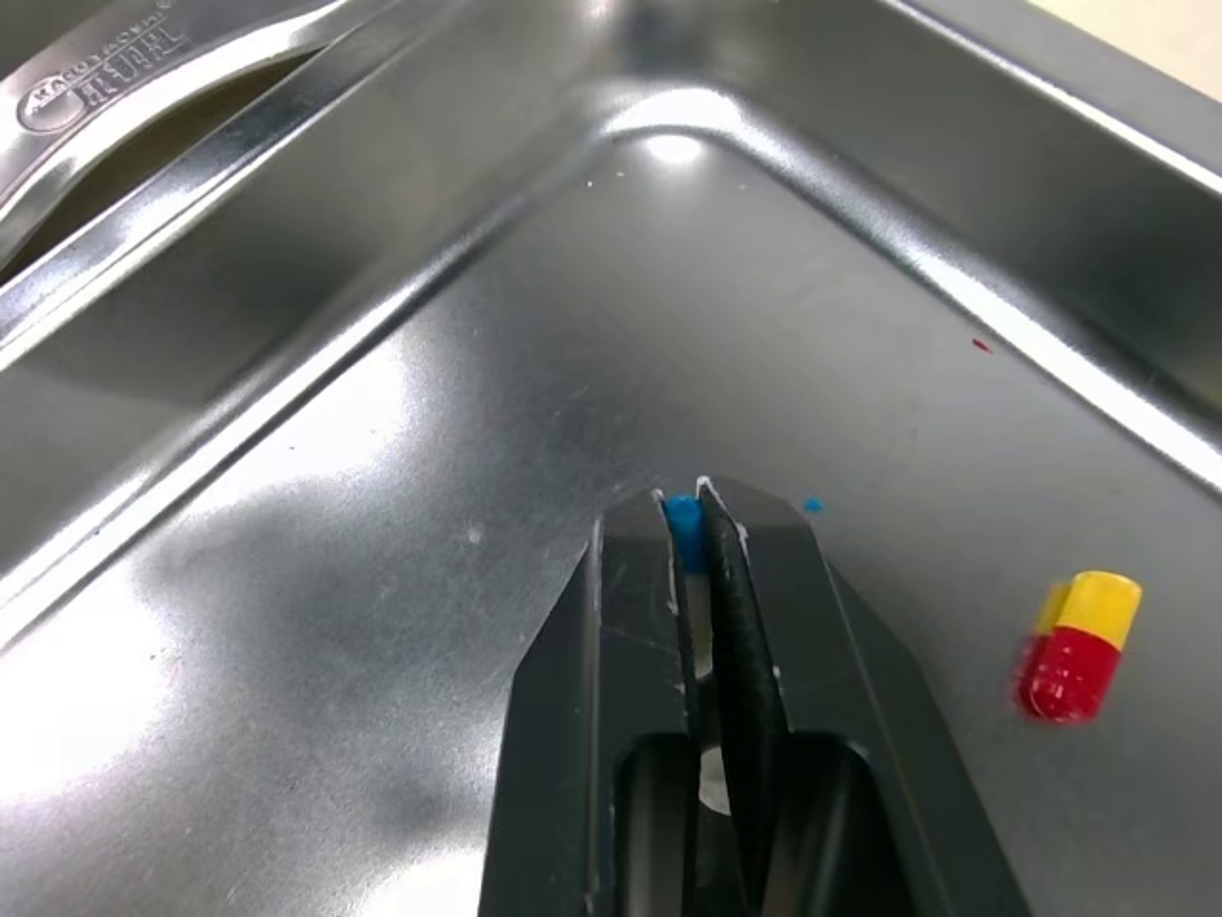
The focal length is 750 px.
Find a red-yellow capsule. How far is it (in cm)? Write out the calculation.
Pixel: (1072, 660)
Edges: (1050, 720), (1103, 572)
Span in pixels = √((1103 - 1050)² + (720 - 572)²) = 157 px
True span ≈ 2.1 cm
Distance from the camera = focal length · true span / span in pixels = 750 · 2.1 / 157 = 10.0 cm
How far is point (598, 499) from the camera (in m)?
0.110
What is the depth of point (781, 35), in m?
0.118
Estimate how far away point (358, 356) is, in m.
0.123
